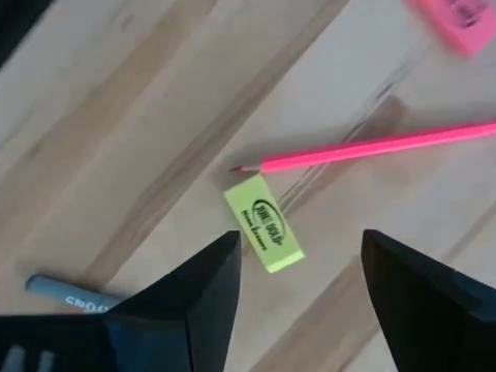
gripper-frame in-plane TCP move to the pink rectangular eraser @ 466,20: 0.078 m to the right / 0.074 m up
the yellow eraser @ 250,199 left or right of hand: left
the pink rectangular eraser @ 466,20 forward separation from the gripper tips along the gripper's pointing direction: 0.075 m
